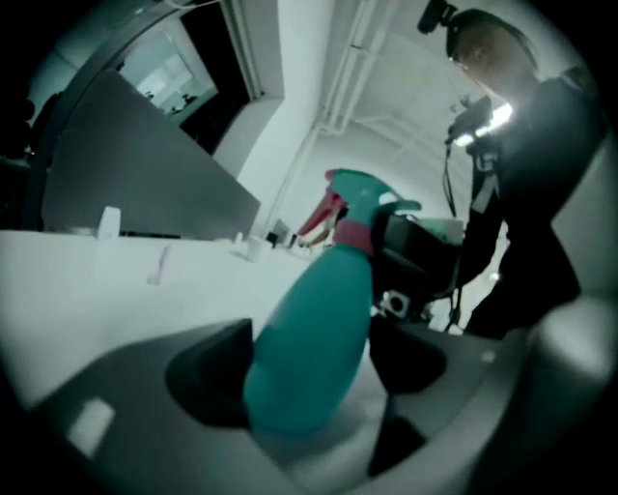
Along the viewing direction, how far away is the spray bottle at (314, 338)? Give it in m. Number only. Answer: 0.06
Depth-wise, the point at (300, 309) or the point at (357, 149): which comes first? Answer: point at (300, 309)
